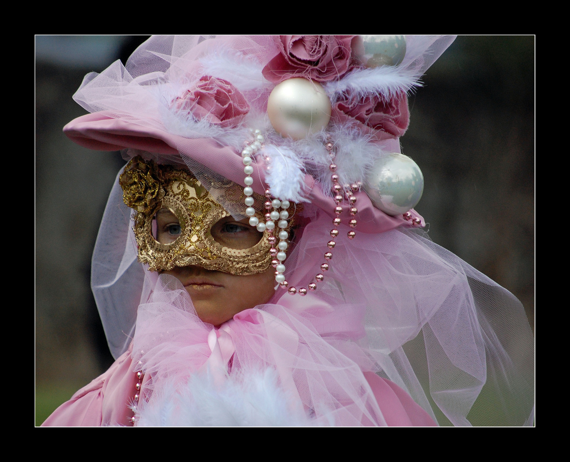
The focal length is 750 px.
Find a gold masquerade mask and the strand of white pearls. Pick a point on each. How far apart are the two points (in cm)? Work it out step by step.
Gold masquerade mask: pixel (189, 223), depth ≈ 81.7 cm
Strand of white pearls: pixel (270, 209), depth ≈ 79.4 cm
Difference across the image ≈ 9.0 cm
Depth difference = 81.7 - 79.4 = 2.3 cm
Straight-line distance = √(difference across the image² + depth difference²) = √(9.0² + 2.3²) = 9.3 cm
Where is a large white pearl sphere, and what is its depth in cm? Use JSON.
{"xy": [299, 108], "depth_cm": 77.3}
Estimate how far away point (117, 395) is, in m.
0.86
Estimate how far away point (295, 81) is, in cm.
78.0
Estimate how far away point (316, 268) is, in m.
0.84
